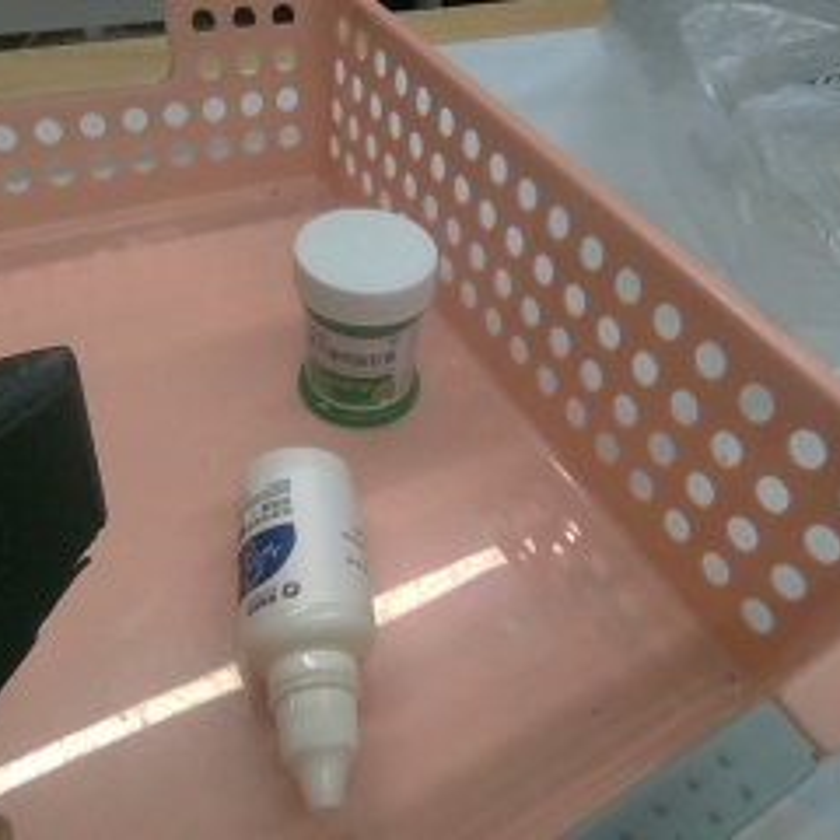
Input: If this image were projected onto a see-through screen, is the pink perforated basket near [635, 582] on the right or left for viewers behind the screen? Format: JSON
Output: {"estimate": "left"}
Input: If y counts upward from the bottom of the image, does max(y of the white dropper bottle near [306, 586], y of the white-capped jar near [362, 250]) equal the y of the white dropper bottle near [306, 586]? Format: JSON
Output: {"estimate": "no"}
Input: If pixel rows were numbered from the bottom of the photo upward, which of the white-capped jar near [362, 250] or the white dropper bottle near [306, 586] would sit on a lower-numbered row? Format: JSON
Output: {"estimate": "the white dropper bottle"}
